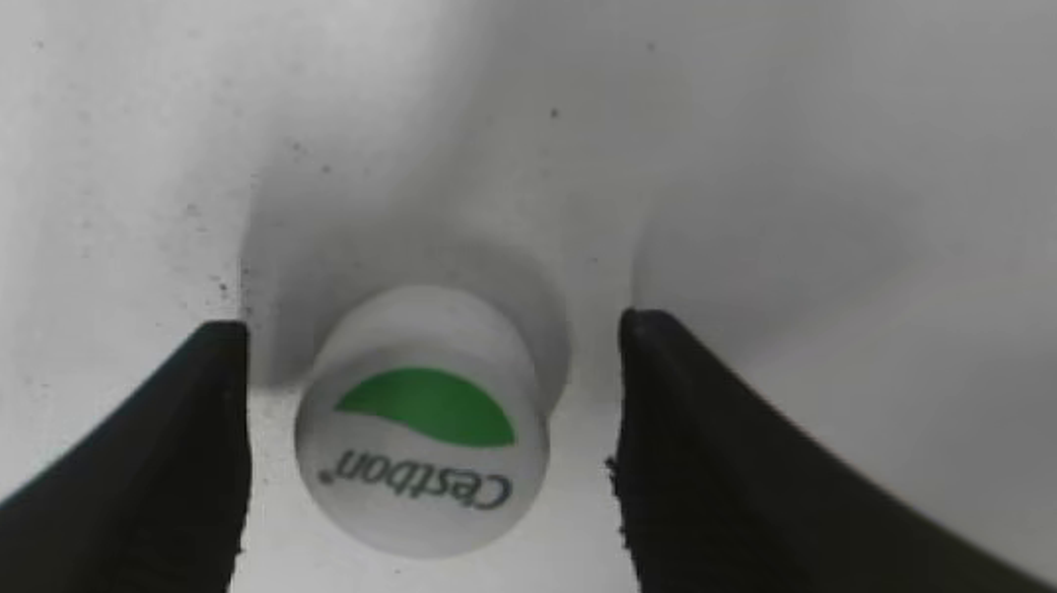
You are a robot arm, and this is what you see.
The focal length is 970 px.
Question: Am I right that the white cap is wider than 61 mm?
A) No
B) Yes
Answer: A

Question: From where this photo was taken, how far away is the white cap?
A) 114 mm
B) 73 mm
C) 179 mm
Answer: A

